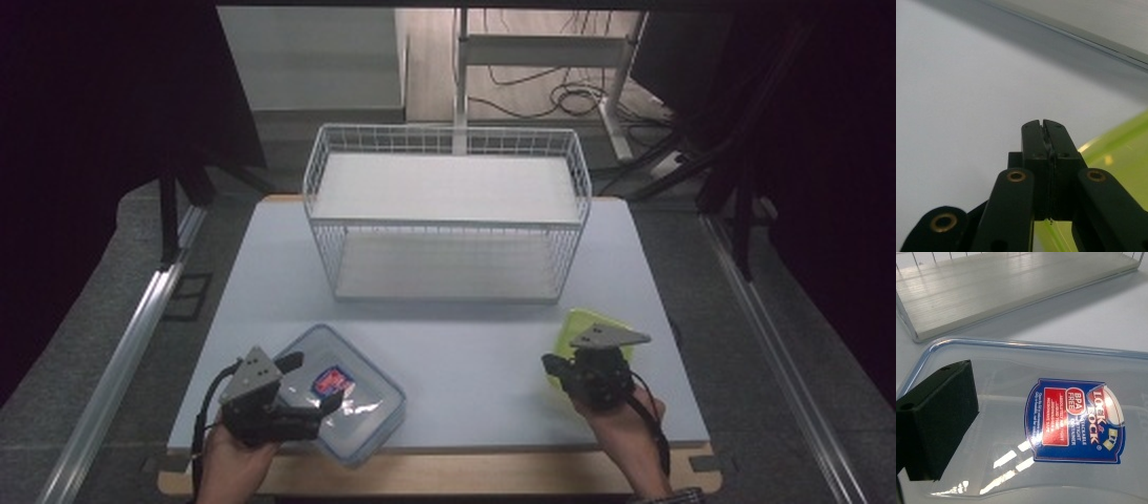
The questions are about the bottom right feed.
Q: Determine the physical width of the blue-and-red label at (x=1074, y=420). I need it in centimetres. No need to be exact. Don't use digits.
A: five centimetres
